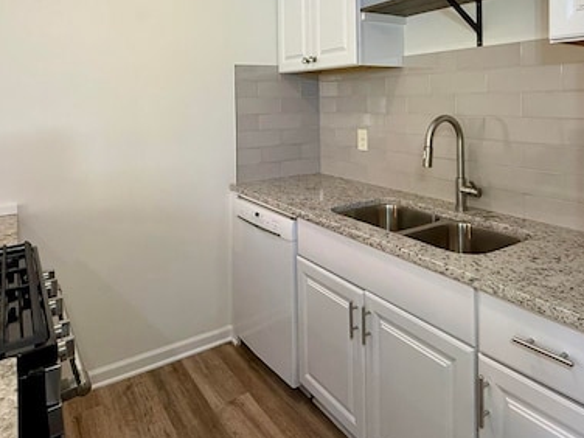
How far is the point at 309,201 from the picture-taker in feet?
6.80

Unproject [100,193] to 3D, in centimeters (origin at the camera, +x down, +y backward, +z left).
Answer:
(-13, -217, 92)

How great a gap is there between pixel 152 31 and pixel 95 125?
21.4 inches

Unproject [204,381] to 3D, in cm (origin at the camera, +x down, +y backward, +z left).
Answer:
(80, -235, 44)

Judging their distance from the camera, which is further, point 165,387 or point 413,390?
point 165,387

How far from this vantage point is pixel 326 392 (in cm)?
193

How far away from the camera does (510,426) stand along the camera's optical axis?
47.0 inches

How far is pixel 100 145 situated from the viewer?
2123 mm

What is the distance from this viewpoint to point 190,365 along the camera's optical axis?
2.49m

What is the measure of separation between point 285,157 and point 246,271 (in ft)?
2.33

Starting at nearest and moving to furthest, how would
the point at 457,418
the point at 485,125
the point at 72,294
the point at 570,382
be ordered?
the point at 570,382, the point at 457,418, the point at 485,125, the point at 72,294

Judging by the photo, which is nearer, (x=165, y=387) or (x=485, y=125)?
(x=485, y=125)

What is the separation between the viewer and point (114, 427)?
2.05m

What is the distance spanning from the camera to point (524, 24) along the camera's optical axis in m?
1.60

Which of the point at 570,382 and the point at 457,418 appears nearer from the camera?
the point at 570,382

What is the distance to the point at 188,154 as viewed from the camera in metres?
2.37

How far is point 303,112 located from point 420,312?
1613mm

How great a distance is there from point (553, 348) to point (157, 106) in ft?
6.39

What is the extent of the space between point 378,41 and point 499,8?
1.76 ft

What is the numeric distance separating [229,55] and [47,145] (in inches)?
40.1

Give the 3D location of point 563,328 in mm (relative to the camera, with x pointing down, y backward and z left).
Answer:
(240, -1031, -608)

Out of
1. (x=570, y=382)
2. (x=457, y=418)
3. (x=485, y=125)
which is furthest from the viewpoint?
(x=485, y=125)

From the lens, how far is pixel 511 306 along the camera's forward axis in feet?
3.72
